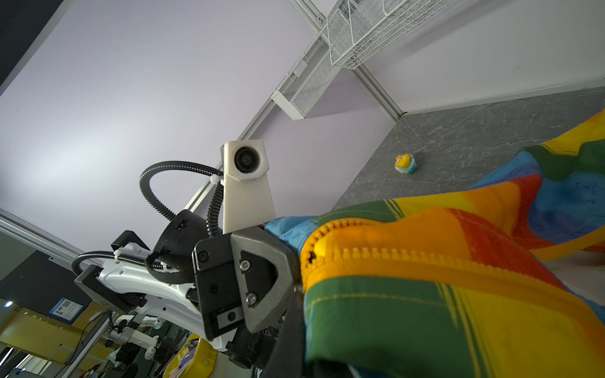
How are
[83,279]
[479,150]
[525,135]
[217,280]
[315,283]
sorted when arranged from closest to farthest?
[315,283] < [217,280] < [83,279] < [525,135] < [479,150]

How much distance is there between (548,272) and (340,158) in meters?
0.699

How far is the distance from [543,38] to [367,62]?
0.433m

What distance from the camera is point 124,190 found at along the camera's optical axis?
0.642 m

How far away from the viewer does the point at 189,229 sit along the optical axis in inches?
9.03

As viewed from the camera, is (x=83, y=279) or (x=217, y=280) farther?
(x=83, y=279)

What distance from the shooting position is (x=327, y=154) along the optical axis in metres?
0.767

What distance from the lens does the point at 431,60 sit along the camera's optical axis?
53.7cm

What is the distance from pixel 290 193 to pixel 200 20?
1.846 feet

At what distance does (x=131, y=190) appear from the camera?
64.6cm

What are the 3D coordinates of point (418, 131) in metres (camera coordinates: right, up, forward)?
(0.332, 0.139, 0.625)

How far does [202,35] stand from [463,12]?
65.6 cm

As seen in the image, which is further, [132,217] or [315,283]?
[132,217]

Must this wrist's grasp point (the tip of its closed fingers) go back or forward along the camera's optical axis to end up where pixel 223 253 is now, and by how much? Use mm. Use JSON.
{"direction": "forward", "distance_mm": 62}

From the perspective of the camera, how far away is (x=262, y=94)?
0.686 m

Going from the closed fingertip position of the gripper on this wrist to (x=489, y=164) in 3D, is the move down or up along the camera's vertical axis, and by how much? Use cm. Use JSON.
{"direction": "up", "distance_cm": 8.1}

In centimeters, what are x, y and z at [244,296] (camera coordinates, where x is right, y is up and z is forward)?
(-4.2, -7.4, 14.6)

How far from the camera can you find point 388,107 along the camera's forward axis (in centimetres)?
77.5

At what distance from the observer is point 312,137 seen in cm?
75.0

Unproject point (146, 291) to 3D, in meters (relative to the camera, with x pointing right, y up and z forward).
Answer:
(-0.259, -0.166, 0.343)

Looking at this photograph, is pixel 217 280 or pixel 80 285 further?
pixel 80 285

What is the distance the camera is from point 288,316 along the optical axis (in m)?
0.075

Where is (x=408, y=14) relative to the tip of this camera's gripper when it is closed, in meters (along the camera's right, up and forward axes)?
(0.159, 0.293, 0.231)

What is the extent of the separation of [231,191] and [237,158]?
0.94 inches

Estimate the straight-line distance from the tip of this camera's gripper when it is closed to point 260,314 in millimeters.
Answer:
54

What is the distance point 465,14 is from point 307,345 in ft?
1.902

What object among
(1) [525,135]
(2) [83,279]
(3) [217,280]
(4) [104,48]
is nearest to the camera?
(3) [217,280]
